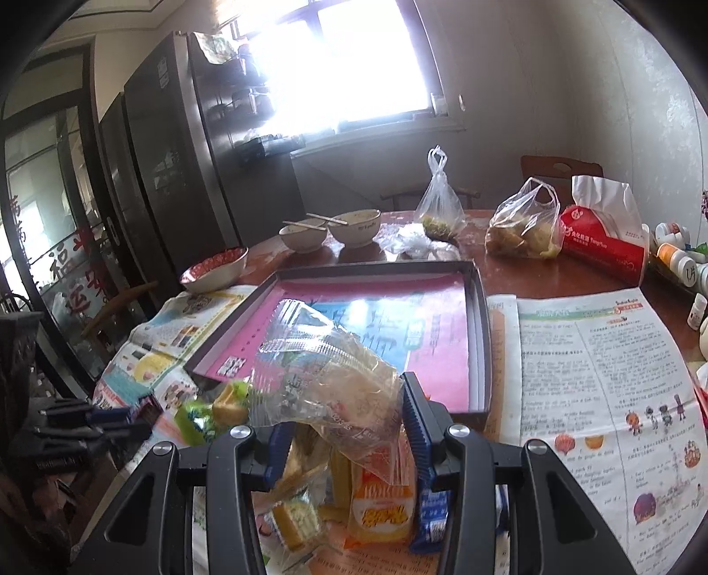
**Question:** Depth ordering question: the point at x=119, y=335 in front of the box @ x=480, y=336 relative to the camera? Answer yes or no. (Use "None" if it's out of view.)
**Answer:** no

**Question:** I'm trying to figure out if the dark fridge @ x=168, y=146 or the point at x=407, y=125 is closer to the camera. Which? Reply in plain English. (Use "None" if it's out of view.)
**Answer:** Depth-wise, of the dark fridge @ x=168, y=146 and the point at x=407, y=125, the nearer is the dark fridge @ x=168, y=146.

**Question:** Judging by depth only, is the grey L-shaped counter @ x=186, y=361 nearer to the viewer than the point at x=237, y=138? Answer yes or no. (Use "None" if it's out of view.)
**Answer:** None

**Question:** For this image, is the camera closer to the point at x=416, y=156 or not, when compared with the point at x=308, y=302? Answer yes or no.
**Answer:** no

